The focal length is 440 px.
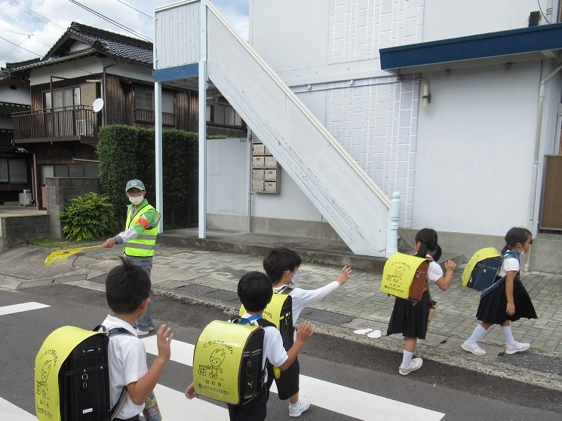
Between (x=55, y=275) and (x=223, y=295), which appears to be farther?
(x=55, y=275)

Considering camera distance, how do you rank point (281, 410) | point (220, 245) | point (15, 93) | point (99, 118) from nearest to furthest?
1. point (281, 410)
2. point (220, 245)
3. point (99, 118)
4. point (15, 93)

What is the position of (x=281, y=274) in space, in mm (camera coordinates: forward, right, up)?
(3201, 0, -462)

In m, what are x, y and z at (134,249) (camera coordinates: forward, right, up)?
(5.40, -1.78, -0.48)

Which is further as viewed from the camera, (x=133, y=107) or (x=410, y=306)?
(x=133, y=107)

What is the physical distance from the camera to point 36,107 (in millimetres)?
19906

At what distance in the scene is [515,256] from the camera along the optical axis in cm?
425

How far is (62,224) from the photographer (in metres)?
11.7

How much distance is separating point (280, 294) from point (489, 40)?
6737 mm

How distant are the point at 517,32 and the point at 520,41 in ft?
0.50

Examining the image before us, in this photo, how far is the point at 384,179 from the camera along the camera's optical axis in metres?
9.74

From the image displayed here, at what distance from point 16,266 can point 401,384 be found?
9097 mm

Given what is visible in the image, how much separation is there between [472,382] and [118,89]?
54.9 feet

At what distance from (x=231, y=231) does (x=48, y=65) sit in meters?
12.4

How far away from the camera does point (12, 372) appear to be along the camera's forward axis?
432 cm

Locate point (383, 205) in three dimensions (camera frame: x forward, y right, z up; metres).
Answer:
(8.21, 1.89, 0.08)

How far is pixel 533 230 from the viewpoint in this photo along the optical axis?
812 cm

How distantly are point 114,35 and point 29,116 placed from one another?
5.09 m

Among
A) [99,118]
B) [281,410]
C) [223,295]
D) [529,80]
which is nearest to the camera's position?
[281,410]

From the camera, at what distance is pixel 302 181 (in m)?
9.24

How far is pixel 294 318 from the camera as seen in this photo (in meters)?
3.35

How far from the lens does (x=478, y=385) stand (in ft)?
13.3
